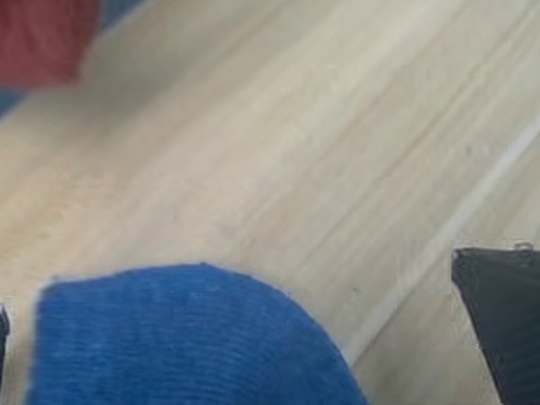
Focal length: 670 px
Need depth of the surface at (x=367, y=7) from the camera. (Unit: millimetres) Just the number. 203
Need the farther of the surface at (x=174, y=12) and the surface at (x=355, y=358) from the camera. surface at (x=174, y=12)
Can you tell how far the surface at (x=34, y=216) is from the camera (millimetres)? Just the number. 156
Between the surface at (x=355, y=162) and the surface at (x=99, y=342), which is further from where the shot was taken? surface at (x=355, y=162)
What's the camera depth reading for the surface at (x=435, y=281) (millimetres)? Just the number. 156
